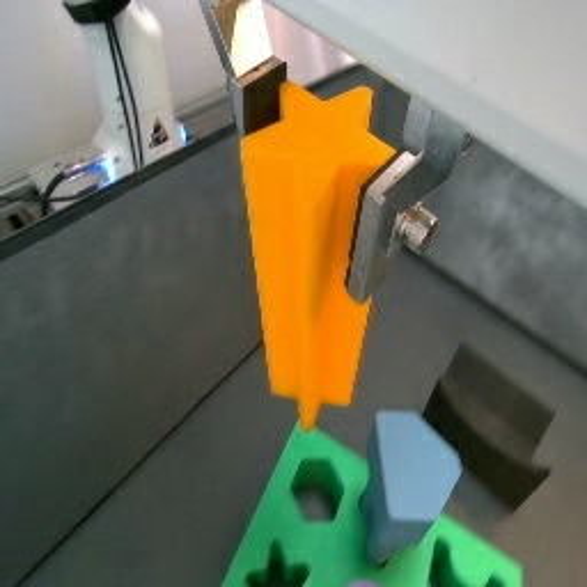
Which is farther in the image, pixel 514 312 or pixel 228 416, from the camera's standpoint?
pixel 514 312

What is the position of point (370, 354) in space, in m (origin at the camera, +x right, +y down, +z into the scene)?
(0.119, 0.062, 0.509)

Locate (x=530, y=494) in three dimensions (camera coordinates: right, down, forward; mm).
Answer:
(255, 155, 371)

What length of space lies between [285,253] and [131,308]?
0.320 meters

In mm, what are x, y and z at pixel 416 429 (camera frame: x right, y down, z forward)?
(101, 78, 278)

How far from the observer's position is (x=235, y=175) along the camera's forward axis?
1.613 feet

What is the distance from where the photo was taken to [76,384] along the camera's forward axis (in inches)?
14.54

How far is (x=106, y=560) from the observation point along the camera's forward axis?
13.87 inches

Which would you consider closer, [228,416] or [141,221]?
[141,221]

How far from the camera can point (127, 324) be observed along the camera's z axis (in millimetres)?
401

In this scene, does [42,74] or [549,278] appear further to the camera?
[42,74]

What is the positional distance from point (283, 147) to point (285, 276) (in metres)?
0.038

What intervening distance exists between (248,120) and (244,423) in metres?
0.352

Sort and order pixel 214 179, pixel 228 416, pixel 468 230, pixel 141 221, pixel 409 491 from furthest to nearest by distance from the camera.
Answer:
1. pixel 468 230
2. pixel 214 179
3. pixel 228 416
4. pixel 141 221
5. pixel 409 491

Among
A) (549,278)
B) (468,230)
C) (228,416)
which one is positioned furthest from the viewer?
(468,230)

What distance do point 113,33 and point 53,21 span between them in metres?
0.305

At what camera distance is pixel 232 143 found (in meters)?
0.493

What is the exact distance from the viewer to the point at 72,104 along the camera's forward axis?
0.758 metres

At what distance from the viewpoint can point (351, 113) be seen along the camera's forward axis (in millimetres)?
134

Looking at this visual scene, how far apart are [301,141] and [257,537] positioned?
287 millimetres

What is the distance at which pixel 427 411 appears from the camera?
429 millimetres

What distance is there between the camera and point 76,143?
0.789 metres

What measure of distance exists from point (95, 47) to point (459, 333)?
62.1 cm
